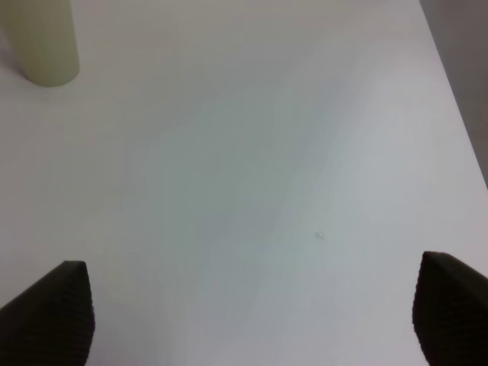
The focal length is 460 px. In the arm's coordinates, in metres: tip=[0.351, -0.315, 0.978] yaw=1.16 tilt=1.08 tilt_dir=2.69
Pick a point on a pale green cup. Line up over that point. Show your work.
Pale green cup: pixel (43, 43)
Spot straight below the gripper: below the image
Gap right in the image: about -0.171 m
Gap up in the image: about 0.310 m
Image right, in the arm's axes = (cos(yaw), sin(yaw)) = (cos(1.16), sin(1.16)) = (0.399, 0.917)
Image up, in the arm's axes = (-sin(yaw), cos(yaw)) = (-0.917, 0.399)
Move = gap right * image right + gap up * image up = -0.171 * (0.399, 0.917) + 0.310 * (-0.917, 0.399) = (-0.352, -0.033) m
Target = tip + move = (0.351, -0.315) + (-0.352, -0.033) = (-0.001, -0.348) m
Distance to move = sqrt((-0.352)^2 + (-0.033)^2) = 0.354 m
Lined up to begin with (within 0.02 m)? 0.354 >= 0.02, so no
